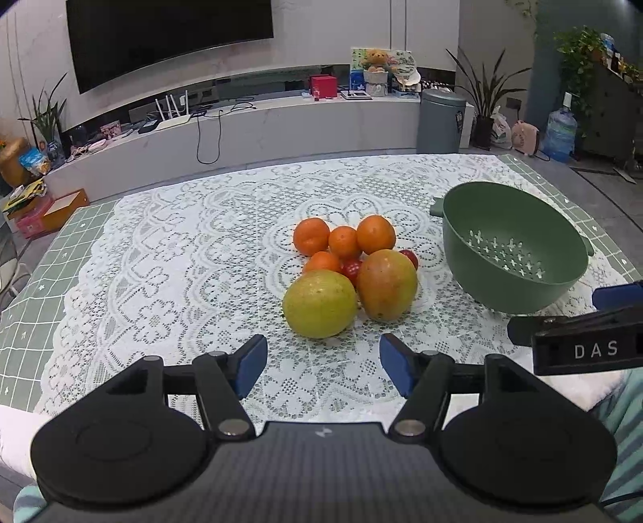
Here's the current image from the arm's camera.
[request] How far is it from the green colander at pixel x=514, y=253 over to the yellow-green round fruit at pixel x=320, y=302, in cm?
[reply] 30.2
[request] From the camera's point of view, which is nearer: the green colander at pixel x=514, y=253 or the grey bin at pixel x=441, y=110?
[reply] green colander
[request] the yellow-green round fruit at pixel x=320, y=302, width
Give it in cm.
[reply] 6.7
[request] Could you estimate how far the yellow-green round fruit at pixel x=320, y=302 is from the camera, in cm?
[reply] 25.6
